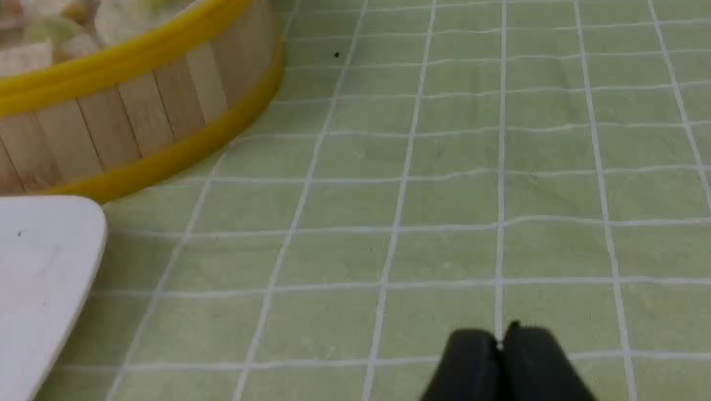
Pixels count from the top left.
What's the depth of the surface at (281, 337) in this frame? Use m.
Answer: 0.351 m from the camera.
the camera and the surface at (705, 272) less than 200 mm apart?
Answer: No.
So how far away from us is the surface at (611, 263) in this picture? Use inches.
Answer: Roughly 14.0 in.
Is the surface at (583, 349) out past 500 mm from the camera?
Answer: No.
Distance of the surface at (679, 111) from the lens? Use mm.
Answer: Maybe 439 mm.
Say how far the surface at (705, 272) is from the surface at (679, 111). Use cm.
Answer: Somewhere around 12.6 cm.
